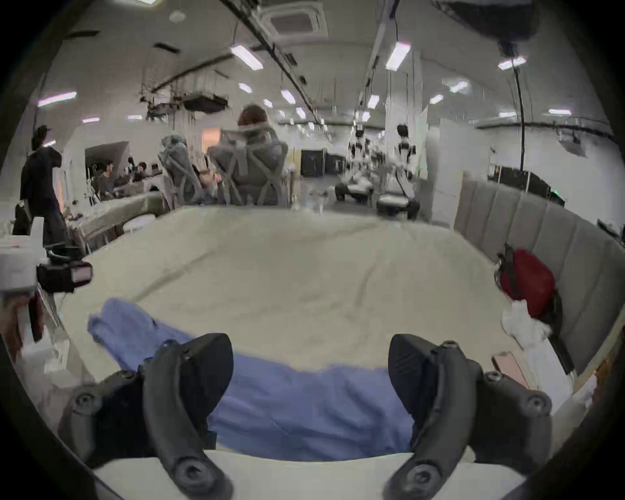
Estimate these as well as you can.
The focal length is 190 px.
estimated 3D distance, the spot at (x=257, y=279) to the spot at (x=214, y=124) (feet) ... 26
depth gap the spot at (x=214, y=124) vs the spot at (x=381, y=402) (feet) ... 18
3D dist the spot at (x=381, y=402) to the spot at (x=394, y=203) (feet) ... 9
